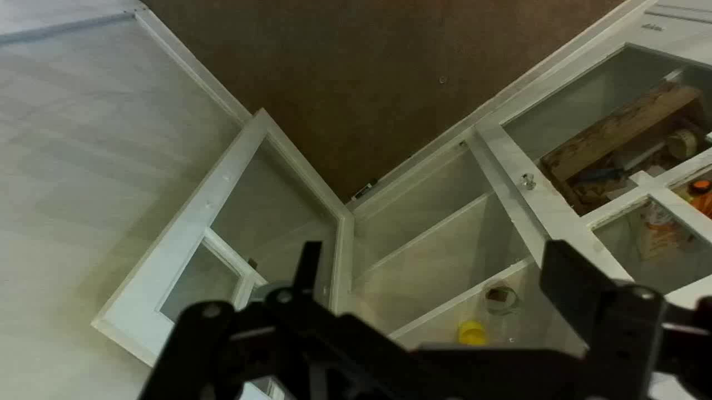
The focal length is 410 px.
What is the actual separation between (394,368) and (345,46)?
4.057ft

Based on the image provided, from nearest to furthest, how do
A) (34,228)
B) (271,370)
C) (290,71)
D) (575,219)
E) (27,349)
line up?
(271,370)
(27,349)
(34,228)
(575,219)
(290,71)

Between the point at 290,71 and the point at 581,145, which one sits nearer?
the point at 581,145

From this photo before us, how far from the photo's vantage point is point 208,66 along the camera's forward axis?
1246mm

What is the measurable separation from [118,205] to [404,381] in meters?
0.73

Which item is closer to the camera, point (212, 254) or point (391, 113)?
point (212, 254)

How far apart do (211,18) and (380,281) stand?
899mm

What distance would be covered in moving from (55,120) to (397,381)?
817 mm

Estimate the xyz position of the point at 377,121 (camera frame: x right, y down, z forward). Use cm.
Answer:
(6.4, -26.6, 135.0)

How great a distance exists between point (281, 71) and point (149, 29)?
0.37m

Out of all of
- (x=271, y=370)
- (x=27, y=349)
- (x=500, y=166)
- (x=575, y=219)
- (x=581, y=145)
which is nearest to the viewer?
(x=271, y=370)

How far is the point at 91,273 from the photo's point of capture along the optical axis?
565 mm

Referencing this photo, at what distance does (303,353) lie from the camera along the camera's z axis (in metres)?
0.10

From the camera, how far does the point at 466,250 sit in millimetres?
1078

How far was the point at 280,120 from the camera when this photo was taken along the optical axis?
1.34 metres

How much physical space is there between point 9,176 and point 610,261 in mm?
877

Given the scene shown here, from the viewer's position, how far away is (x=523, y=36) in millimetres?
1197

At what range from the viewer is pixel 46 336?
1.553ft

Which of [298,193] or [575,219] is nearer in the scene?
[575,219]

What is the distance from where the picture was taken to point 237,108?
1.22 metres

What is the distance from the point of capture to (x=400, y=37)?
1.20 metres

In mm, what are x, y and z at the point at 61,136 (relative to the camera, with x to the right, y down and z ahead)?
(-489, -109, 673)

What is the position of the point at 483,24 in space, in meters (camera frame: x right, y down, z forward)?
(0.360, -0.513, 1.179)
